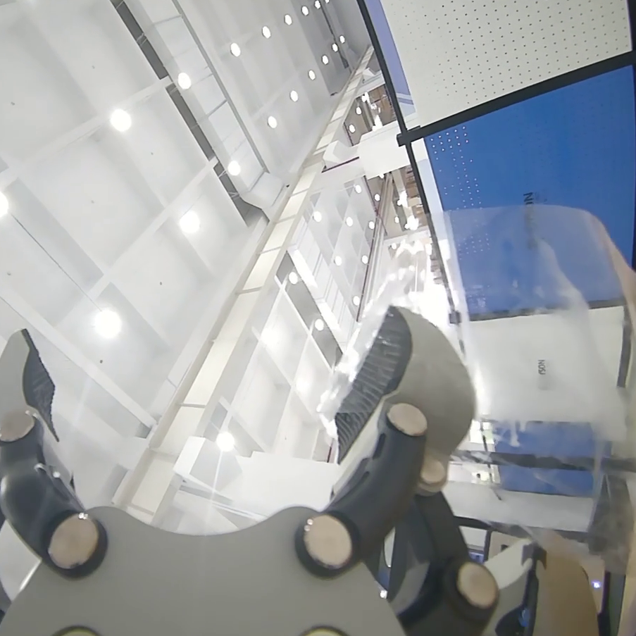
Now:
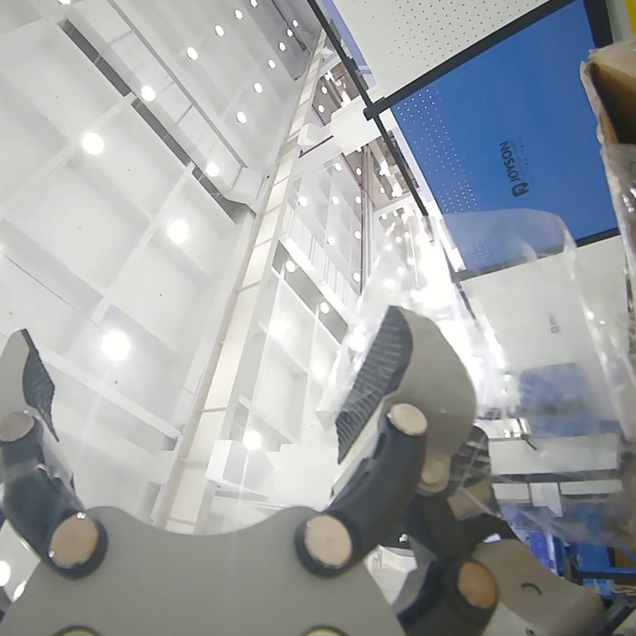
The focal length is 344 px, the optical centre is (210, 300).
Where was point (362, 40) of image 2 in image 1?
[408, 66]
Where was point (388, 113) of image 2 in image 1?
[421, 142]
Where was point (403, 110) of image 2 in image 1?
[436, 143]
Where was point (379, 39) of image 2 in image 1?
[426, 67]
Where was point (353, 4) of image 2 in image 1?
[407, 28]
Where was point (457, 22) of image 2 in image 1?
[506, 66]
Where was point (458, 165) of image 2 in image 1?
[479, 208]
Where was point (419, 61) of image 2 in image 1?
[461, 97]
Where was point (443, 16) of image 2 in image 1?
[493, 57]
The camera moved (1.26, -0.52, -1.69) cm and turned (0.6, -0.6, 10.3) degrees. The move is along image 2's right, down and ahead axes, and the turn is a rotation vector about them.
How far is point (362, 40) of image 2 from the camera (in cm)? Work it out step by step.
Same point in image 1: (408, 66)
Lens distortion: too large to triangulate
Depth ≈ 165.5 cm
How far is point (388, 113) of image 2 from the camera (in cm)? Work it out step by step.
Same point in image 1: (421, 142)
Lens distortion: too large to triangulate
Depth ≈ 183.6 cm
